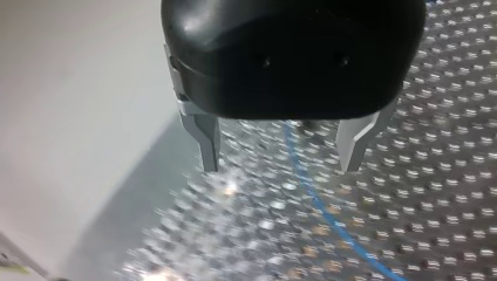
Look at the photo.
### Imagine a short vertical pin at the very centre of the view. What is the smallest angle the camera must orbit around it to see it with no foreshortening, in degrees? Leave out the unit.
63

